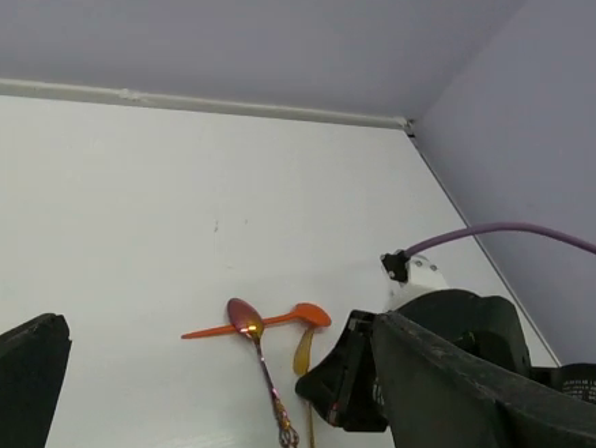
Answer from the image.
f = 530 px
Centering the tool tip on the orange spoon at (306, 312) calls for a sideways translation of 3.1 in right.
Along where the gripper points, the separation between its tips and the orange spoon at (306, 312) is 9.5 in.
